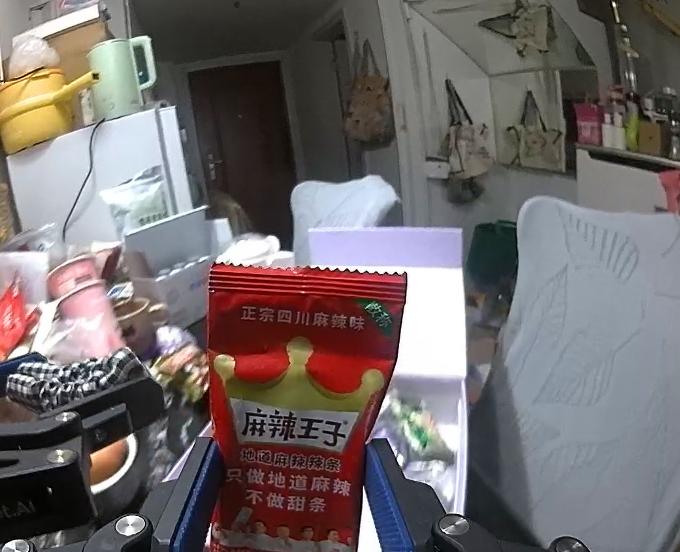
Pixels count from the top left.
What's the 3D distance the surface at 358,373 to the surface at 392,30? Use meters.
approx 2.11 meters
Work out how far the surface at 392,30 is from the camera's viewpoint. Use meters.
About 1.76 meters.
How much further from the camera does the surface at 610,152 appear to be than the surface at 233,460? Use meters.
Approximately 1.16 meters.
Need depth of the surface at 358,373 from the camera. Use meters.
Roughly 0.11 meters.
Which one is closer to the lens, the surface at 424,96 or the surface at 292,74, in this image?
That's the surface at 424,96.
